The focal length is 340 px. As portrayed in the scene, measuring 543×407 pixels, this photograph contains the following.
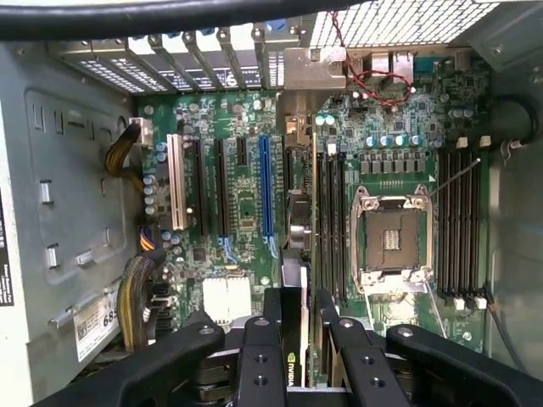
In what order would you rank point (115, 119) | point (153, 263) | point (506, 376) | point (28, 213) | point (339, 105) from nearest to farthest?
point (506, 376) → point (28, 213) → point (153, 263) → point (115, 119) → point (339, 105)

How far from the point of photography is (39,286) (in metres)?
0.185

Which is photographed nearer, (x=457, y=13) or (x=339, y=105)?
(x=457, y=13)

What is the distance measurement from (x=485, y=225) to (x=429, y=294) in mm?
84

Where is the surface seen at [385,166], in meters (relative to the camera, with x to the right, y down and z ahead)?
(0.104, -0.037, 0.301)

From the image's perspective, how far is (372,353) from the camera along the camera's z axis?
0.087 metres

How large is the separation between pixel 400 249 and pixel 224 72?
0.221m

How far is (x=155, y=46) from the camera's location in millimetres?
196

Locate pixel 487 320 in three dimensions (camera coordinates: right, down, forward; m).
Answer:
(0.207, 0.109, 0.316)

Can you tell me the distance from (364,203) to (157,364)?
25.2cm

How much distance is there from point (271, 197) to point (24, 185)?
0.618ft

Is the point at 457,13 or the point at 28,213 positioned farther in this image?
the point at 457,13

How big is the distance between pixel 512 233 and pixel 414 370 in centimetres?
24.9

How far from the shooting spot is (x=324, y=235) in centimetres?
31.2

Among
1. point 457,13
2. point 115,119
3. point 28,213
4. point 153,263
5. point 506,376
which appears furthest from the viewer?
point 115,119

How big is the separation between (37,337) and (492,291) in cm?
35.8

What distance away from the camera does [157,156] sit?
0.304m

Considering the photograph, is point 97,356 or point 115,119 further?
point 115,119

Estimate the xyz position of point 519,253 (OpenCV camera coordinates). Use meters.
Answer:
(0.206, 0.039, 0.273)

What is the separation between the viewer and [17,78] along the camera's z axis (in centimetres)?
17.3

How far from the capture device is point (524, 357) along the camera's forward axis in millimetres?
270

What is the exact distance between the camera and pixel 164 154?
30.4 centimetres

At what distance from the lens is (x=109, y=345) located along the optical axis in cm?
26.3
